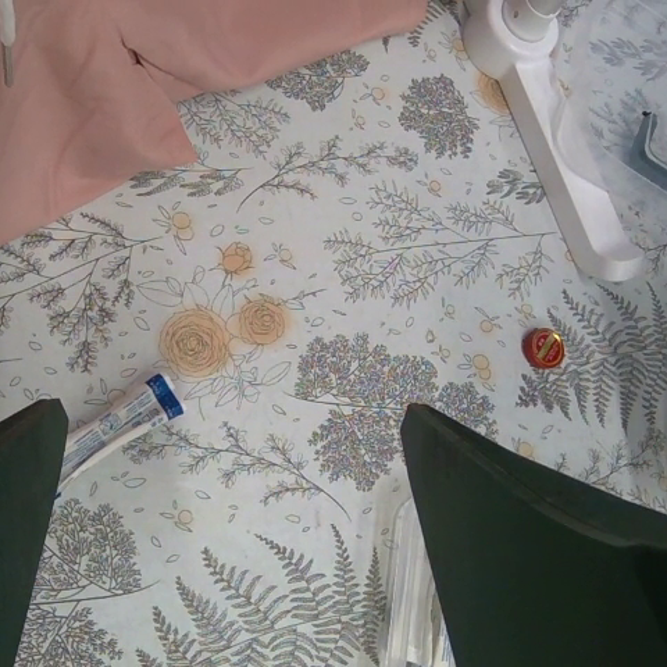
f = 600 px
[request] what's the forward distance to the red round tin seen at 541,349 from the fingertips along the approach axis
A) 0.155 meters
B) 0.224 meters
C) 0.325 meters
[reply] A
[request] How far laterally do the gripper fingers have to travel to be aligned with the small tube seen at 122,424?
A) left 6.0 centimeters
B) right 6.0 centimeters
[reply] A
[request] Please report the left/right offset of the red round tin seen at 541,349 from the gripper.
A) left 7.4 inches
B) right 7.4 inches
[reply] B
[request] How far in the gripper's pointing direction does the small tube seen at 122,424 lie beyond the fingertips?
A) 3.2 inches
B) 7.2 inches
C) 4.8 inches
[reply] A
